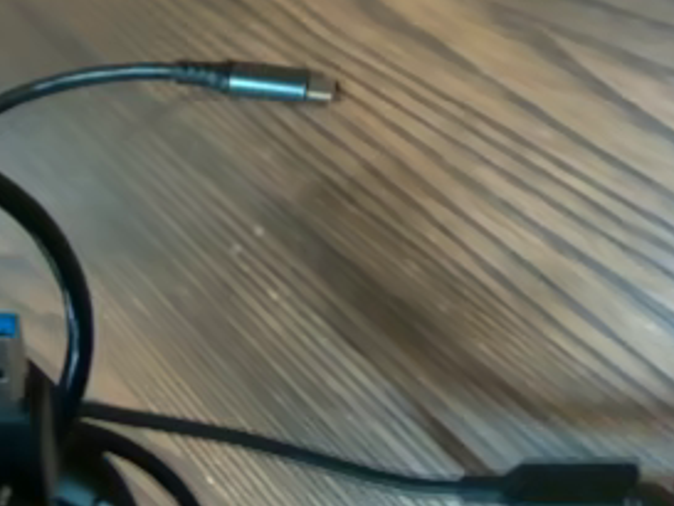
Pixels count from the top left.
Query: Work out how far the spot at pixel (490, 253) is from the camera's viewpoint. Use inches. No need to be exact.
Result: 7 inches
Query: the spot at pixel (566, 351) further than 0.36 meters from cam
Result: Nope
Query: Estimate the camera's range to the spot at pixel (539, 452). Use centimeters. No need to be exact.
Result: 18 centimeters
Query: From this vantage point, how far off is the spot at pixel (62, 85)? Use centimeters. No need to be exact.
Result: 30 centimeters
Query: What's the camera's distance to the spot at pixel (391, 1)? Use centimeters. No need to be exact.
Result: 21 centimeters
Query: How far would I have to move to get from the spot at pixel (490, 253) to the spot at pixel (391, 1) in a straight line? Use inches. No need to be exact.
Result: 3 inches
